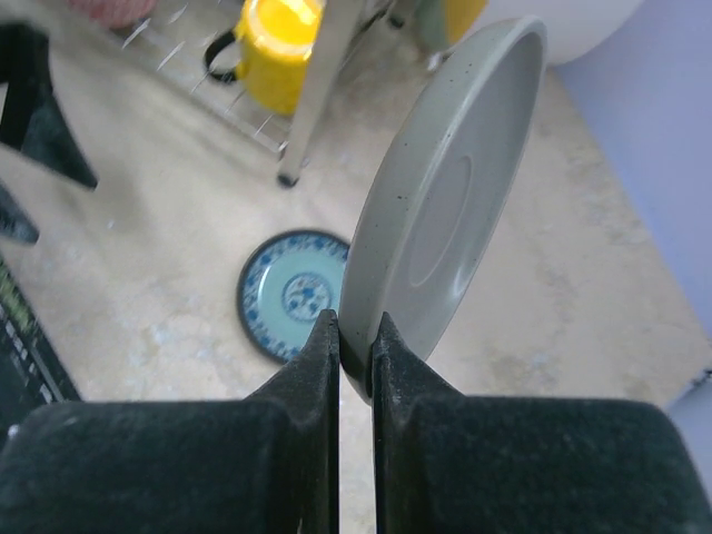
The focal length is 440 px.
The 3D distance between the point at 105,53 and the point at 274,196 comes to 23 centimeters.
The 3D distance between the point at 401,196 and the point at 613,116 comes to 62 centimeters.
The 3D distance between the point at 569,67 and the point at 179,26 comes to 51 centimeters.
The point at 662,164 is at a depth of 57 centimeters.
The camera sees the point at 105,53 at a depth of 46 centimeters.
